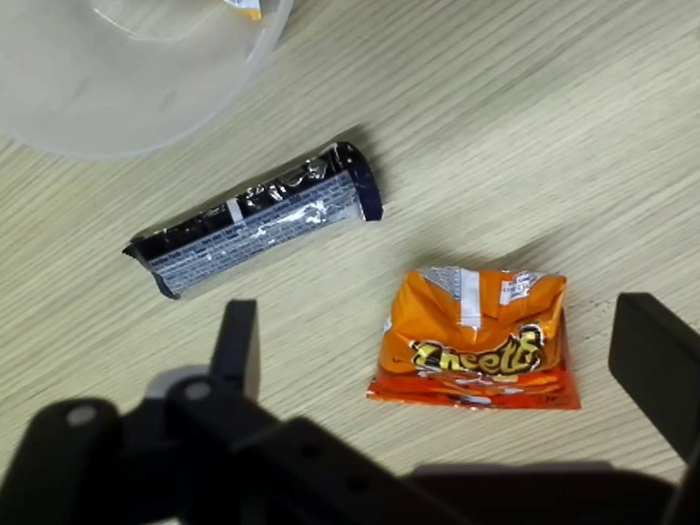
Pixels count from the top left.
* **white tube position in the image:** not in view
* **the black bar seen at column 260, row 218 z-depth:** 360mm
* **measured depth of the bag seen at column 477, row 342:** 342mm
